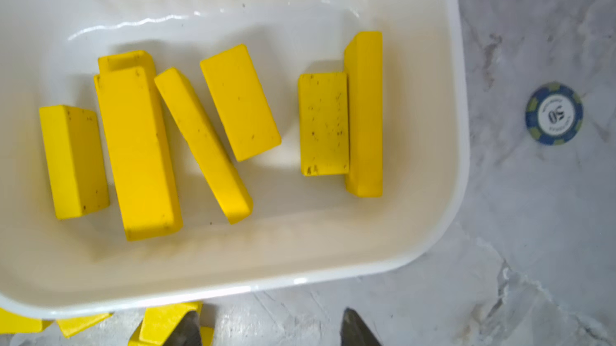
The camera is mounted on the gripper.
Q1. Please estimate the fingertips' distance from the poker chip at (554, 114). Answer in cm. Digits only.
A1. 23.7

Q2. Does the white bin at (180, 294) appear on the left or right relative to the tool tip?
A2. left

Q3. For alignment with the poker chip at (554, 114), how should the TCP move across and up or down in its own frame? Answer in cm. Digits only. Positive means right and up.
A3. [19.7, 3.2]

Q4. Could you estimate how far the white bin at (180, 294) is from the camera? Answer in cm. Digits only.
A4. 12.7

